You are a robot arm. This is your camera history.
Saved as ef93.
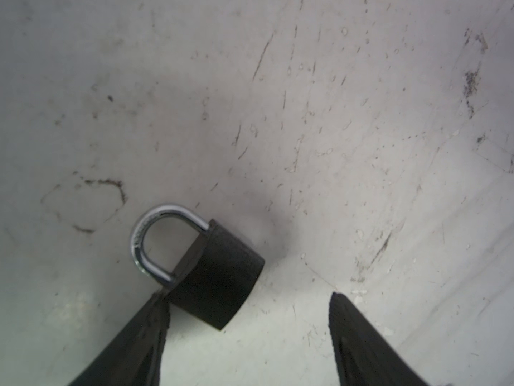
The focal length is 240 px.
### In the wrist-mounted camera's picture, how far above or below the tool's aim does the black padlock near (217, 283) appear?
1.0cm up

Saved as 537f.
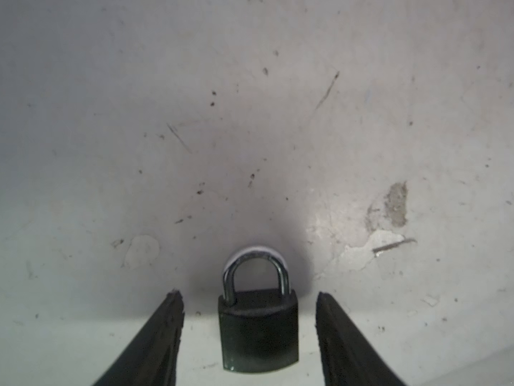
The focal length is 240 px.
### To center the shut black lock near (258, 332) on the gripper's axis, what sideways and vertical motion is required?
0.3cm to the right / 0.7cm down

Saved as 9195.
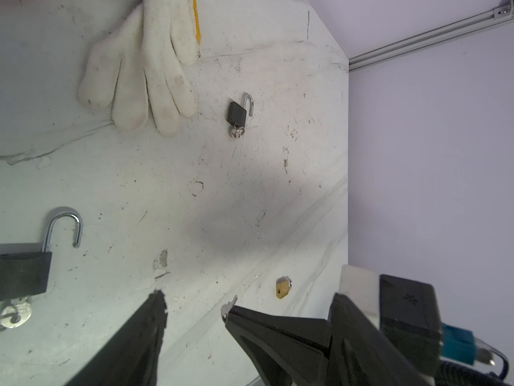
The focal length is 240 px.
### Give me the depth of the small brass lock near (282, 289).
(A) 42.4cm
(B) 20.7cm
A

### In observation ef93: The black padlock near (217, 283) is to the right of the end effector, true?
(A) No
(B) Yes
A

